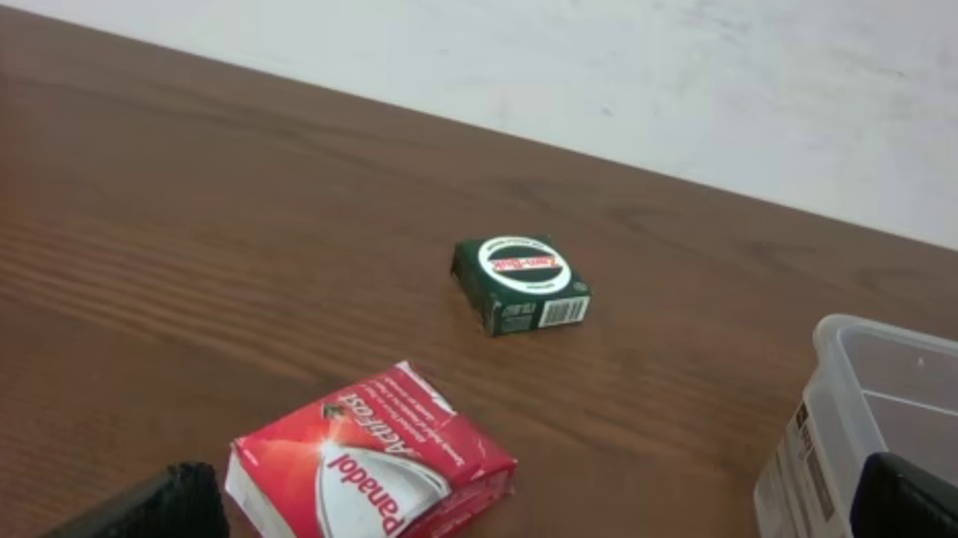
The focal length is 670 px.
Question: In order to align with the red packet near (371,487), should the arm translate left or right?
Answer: Left!

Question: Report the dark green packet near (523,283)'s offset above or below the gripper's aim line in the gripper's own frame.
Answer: Down 107 millimetres.

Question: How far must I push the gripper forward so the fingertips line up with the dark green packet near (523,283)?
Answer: Approx. 262 millimetres.

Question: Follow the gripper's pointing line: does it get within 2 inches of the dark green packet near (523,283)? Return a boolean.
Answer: False

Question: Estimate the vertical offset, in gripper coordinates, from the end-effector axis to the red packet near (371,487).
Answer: Down 105 millimetres.

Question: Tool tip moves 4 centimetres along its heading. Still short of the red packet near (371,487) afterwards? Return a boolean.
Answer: True

